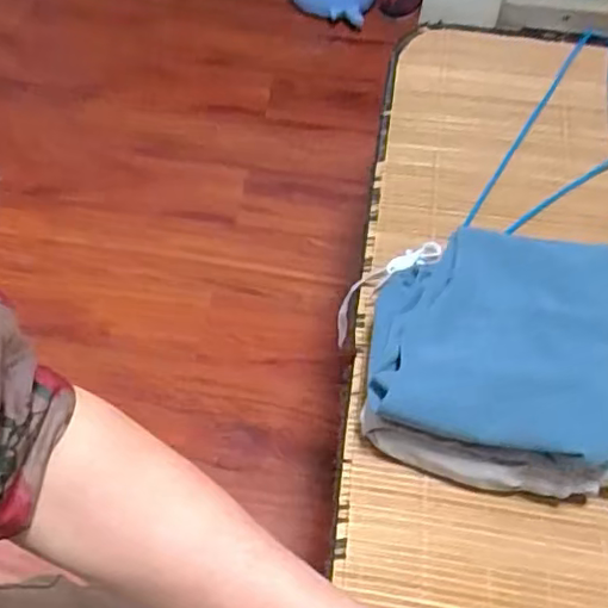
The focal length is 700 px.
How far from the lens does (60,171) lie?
4.675ft

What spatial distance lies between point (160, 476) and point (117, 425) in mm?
34

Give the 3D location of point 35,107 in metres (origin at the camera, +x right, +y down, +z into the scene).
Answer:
(-0.599, -0.436, 1.557)

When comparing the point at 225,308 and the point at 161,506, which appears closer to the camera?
the point at 161,506

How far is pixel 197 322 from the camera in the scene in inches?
45.26

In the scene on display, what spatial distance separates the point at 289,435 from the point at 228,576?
0.733 metres

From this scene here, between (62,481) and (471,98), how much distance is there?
28.35 inches

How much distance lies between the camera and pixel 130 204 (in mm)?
1317

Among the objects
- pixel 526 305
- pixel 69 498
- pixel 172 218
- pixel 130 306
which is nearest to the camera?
pixel 69 498

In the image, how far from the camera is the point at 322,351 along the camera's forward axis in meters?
1.137

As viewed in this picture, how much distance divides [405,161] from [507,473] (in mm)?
388

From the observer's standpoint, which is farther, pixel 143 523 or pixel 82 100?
pixel 82 100

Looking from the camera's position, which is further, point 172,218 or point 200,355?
point 172,218

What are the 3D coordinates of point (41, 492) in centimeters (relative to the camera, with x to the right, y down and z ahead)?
(-12.2, 8.7, 32.1)

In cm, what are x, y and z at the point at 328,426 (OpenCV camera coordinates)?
(3.6, 18.5, 106.2)

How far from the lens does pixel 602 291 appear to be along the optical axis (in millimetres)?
594

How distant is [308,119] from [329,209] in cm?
29.1

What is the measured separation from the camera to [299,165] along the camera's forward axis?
1412 mm

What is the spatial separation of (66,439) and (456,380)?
31.9 cm

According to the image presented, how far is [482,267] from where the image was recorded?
24.20 inches

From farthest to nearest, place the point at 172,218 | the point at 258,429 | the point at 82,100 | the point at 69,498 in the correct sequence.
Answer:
1. the point at 82,100
2. the point at 172,218
3. the point at 258,429
4. the point at 69,498

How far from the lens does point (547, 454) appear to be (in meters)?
0.558

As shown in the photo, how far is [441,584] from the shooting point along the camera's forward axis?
1.785ft
